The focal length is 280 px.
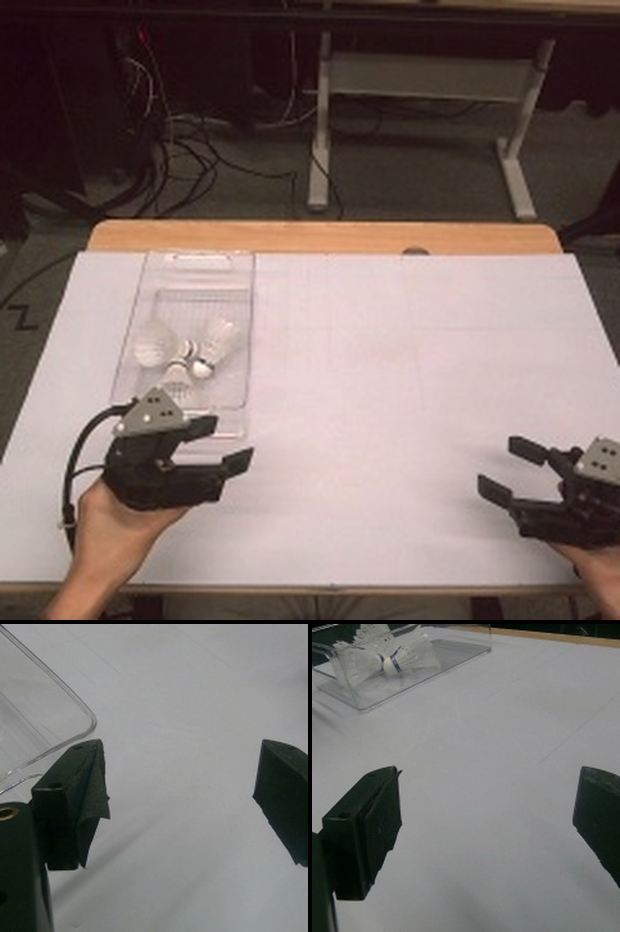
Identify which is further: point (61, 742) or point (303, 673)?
point (303, 673)

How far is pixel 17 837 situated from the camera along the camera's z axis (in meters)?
0.062

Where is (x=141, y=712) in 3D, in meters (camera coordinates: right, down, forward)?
(-0.011, -0.063, 0.266)

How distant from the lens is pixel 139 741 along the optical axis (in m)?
0.245

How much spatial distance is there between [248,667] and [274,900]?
27.1cm

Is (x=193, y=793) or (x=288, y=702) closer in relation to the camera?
(x=193, y=793)

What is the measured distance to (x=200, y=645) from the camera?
34.9 centimetres

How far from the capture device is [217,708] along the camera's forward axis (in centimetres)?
28.7

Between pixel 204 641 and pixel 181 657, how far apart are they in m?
0.057

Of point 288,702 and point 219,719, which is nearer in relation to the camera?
point 219,719

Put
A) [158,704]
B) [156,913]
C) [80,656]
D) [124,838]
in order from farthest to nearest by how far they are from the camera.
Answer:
[80,656] > [158,704] > [124,838] > [156,913]

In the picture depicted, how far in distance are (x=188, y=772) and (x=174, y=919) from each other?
11.4 centimetres

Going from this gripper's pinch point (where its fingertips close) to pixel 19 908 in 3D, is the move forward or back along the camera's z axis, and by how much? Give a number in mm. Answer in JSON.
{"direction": "back", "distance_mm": 60}

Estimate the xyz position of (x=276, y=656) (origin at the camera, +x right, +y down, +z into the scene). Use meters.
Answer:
(0.165, -0.163, 0.364)

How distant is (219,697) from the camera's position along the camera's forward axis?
0.296 meters

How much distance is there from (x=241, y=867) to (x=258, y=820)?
43 mm

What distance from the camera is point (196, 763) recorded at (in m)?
0.242

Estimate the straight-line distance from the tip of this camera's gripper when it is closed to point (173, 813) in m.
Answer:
0.109

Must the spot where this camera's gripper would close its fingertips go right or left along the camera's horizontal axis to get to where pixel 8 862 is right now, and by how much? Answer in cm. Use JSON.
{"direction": "left", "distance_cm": 3.9}

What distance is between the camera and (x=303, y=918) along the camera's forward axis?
183 mm

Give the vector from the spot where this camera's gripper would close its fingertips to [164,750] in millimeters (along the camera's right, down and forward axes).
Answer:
(-1, -20, 137)

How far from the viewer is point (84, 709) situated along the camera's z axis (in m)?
0.255

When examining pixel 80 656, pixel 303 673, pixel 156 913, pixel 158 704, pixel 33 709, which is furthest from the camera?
pixel 303 673

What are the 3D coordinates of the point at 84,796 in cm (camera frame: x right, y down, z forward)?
(-2.0, 0.5, 8.0)

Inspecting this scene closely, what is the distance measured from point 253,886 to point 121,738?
0.156 m

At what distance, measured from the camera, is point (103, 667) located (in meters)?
0.293

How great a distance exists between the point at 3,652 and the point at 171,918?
0.284 metres
